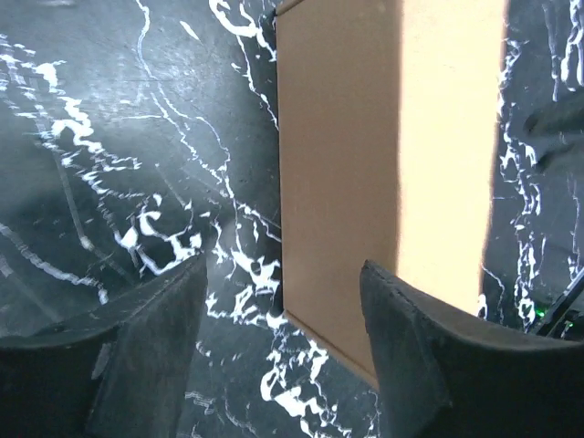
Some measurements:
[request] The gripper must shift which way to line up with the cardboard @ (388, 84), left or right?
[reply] right
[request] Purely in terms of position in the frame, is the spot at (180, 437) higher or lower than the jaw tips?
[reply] lower
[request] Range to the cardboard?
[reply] 13.2 centimeters
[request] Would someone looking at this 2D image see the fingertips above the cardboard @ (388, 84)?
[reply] no
